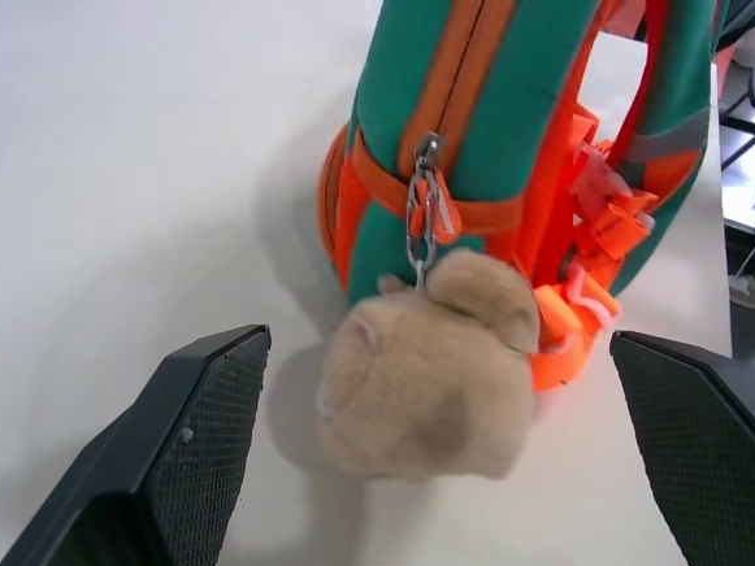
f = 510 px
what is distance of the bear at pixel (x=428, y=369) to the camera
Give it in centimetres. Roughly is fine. The camera sees the bear at pixel (x=428, y=369) at a depth of 14 cm.
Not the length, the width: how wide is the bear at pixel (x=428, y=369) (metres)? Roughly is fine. A gripper closing on the bear at pixel (x=428, y=369) needs an opening of about 0.06 m.
